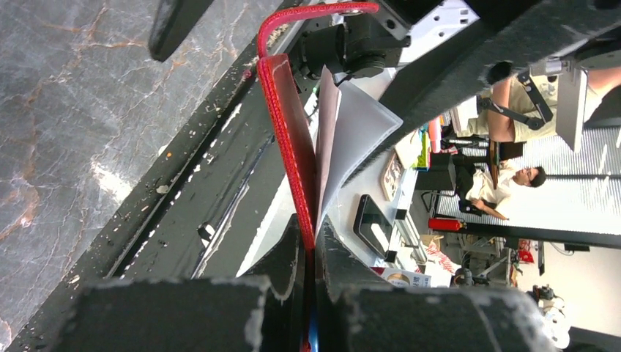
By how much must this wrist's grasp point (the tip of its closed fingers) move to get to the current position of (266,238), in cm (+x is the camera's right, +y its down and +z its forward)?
(-6.0, 5.9, 25.0)

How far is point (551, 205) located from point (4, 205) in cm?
395.3

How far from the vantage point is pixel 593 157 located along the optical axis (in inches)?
113.19

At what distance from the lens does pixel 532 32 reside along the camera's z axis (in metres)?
0.102

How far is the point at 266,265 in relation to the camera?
84 mm

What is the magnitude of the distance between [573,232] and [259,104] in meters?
3.873

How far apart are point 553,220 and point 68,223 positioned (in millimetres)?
3982

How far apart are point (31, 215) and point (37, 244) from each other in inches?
0.82

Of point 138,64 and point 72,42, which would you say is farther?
point 138,64

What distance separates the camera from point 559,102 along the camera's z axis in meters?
0.902

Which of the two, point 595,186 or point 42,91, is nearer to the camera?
point 42,91

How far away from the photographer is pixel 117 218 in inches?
10.18

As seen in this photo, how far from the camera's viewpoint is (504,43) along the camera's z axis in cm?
10.7

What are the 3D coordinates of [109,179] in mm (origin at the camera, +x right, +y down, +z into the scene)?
(-165, 1, 251)

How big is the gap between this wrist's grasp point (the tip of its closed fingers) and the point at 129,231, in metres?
0.198

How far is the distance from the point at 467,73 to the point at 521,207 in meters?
3.841

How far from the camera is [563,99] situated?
874mm

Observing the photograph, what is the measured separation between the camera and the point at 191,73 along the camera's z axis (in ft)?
1.020

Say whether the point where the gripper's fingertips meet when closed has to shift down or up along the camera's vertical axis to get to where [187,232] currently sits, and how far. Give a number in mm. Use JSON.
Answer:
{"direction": "down", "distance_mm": 35}

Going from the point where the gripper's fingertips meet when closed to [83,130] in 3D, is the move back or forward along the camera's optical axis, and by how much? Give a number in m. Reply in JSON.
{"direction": "forward", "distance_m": 0.087}

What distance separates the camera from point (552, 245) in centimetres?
343.9

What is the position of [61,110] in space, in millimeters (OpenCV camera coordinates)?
(-182, -48, 224)

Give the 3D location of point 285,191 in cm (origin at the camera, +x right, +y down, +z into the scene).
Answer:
(-4.1, 1.9, 42.9)

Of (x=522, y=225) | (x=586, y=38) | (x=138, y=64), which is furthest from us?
(x=522, y=225)

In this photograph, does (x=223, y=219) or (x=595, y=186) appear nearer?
(x=223, y=219)

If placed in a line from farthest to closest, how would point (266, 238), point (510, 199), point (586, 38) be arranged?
1. point (510, 199)
2. point (266, 238)
3. point (586, 38)

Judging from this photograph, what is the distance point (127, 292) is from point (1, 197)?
0.806 ft
